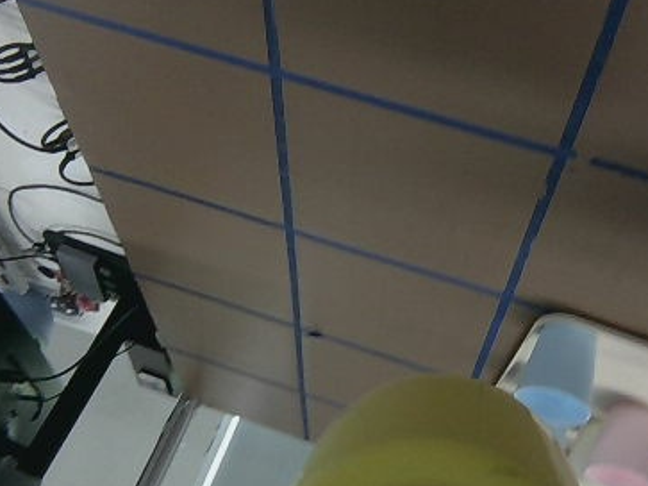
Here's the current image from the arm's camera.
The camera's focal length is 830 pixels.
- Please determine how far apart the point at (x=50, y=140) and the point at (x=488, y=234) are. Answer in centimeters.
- 60 cm
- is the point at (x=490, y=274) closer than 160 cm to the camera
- yes
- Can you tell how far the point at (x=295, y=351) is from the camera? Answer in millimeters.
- 1163 mm
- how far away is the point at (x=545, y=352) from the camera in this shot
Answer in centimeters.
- 82 cm
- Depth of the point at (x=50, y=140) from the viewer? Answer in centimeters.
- 107 cm
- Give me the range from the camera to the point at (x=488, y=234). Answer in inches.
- 30 in
